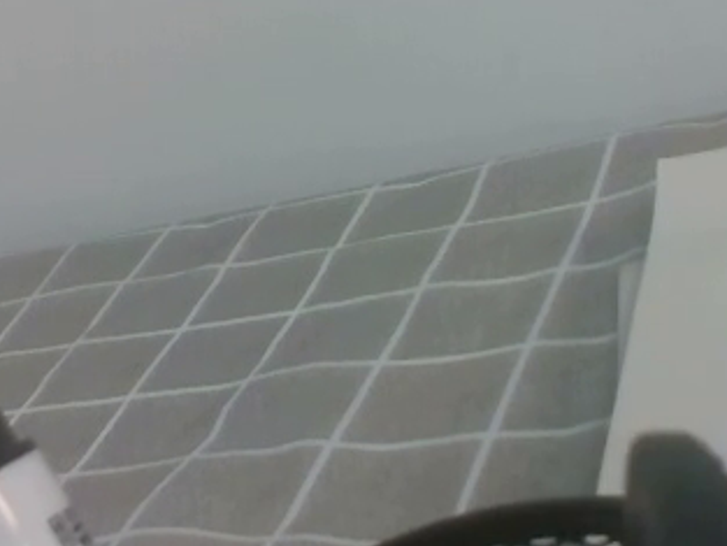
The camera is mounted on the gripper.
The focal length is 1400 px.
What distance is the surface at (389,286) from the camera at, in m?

The surface at (389,286) sits about 0.454 meters away.

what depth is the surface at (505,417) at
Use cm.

Looks like 36.6 centimeters.

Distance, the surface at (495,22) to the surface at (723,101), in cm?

Straight line: 8.1 centimeters.

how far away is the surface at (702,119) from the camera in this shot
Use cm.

Approximately 47.0 centimeters.

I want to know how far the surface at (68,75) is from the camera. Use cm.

About 55.2 centimeters.

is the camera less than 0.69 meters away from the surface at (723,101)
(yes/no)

Yes.

